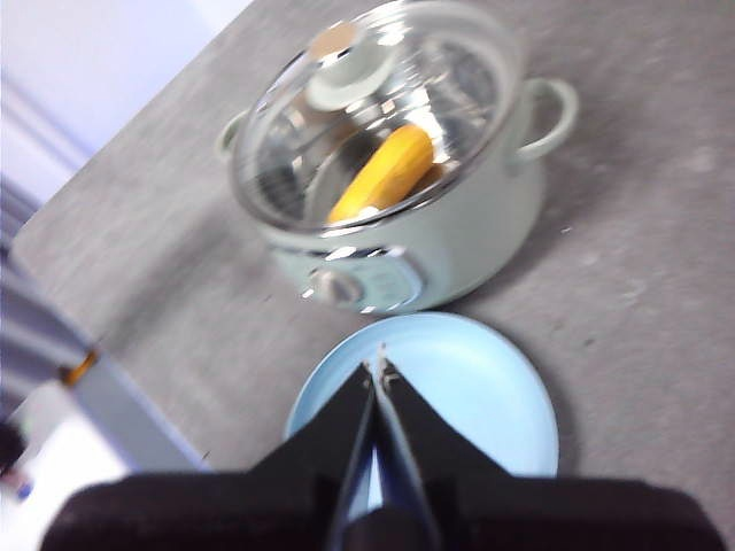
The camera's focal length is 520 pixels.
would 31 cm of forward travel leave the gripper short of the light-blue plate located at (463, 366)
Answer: No
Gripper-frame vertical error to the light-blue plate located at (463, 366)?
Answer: The gripper should go 13.9 cm down.
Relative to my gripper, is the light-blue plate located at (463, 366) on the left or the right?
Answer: Confirmed: right.
